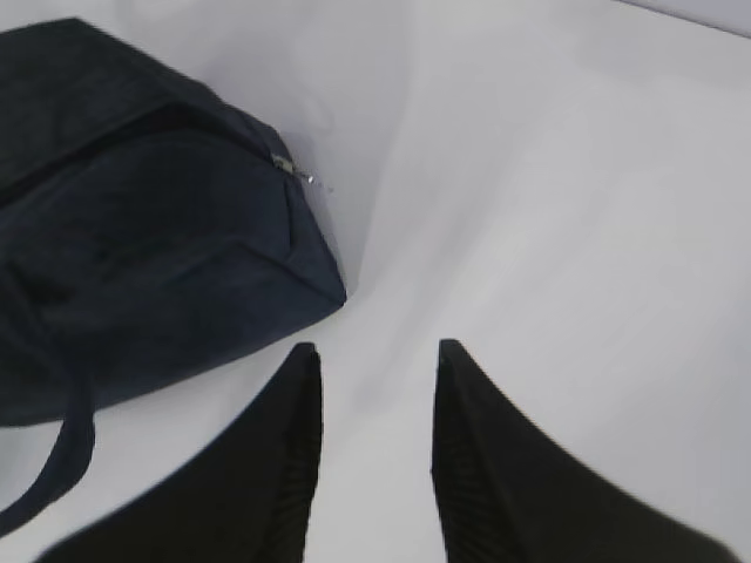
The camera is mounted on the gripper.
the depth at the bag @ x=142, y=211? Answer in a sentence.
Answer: The camera is 232mm from the bag @ x=142, y=211.
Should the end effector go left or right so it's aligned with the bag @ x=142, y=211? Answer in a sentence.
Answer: I'm going with left.
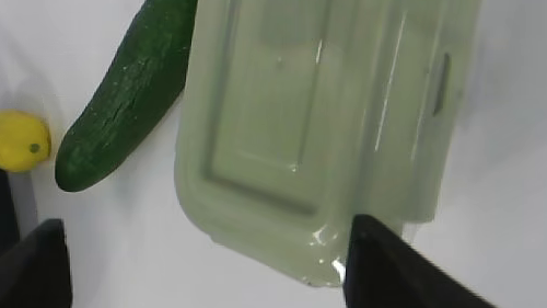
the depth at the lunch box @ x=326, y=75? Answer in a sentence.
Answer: The camera is 176mm from the lunch box.
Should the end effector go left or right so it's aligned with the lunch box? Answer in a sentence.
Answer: I'm going with right.
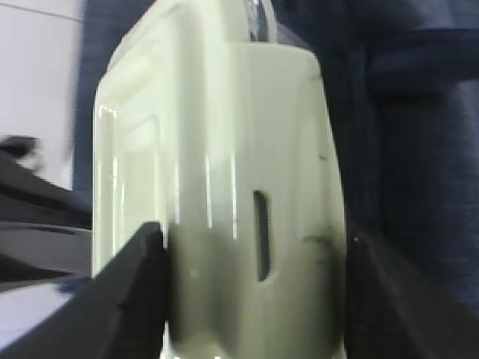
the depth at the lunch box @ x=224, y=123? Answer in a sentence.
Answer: The camera is 102mm from the lunch box @ x=224, y=123.
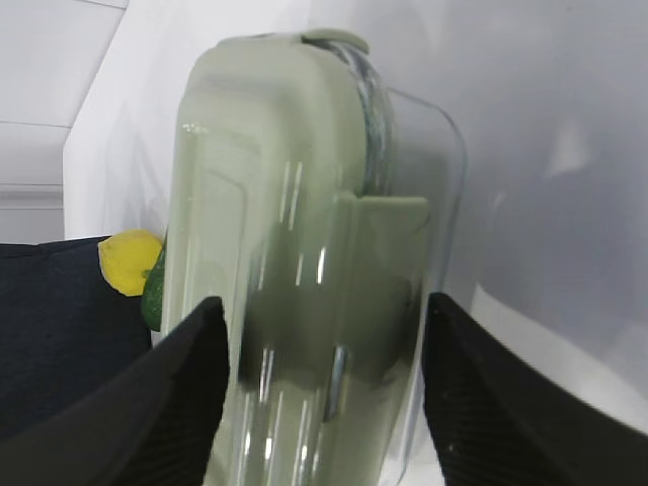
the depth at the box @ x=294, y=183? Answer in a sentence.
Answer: The camera is 102mm from the box @ x=294, y=183.
